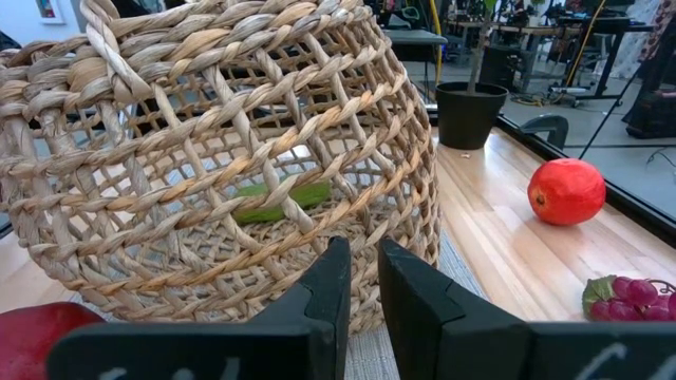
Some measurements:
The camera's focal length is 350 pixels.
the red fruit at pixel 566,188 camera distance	0.364 m
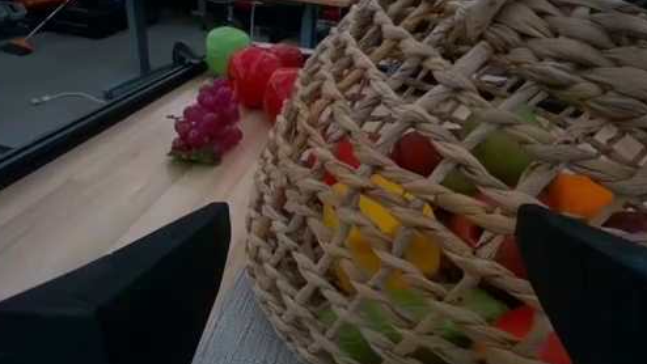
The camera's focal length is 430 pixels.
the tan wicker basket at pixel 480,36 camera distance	0.145 m
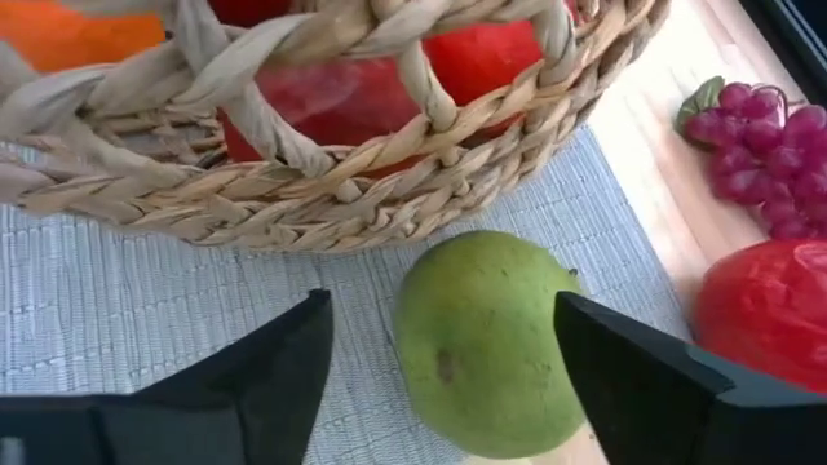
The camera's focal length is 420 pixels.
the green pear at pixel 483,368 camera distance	0.127 m
